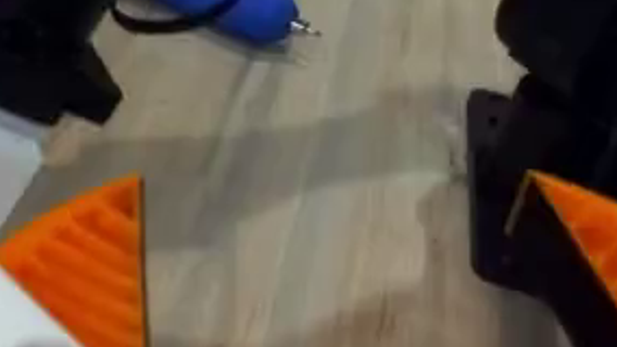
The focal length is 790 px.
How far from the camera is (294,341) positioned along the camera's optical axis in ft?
1.24

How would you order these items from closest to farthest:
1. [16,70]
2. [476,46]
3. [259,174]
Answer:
[16,70] → [259,174] → [476,46]

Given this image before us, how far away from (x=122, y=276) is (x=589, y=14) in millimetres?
334

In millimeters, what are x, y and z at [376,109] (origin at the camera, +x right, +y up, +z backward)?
(45, 44, -567)

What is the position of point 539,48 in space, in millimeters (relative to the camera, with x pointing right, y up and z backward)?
(117, 65, -445)

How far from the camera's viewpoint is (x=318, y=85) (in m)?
0.57

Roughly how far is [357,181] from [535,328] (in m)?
0.13

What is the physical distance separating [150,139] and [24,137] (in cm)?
20.2

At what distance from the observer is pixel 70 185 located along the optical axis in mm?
421

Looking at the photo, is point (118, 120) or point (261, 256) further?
point (118, 120)

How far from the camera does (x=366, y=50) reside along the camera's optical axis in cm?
63.6

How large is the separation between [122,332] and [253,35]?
0.47 metres

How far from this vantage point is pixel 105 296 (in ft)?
0.48

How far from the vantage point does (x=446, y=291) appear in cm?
43.5

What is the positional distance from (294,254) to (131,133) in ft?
0.43

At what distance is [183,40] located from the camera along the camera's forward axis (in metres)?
0.58

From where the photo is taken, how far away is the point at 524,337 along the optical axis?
1.391ft

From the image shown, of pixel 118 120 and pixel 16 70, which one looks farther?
pixel 118 120

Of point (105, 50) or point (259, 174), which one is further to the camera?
point (105, 50)

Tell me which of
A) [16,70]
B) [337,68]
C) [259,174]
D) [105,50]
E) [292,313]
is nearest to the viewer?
[16,70]

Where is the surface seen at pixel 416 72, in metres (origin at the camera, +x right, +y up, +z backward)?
(0.078, 0.076, -0.625)

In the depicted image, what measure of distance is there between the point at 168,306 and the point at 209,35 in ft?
0.92

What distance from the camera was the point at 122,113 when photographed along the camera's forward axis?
0.49 metres
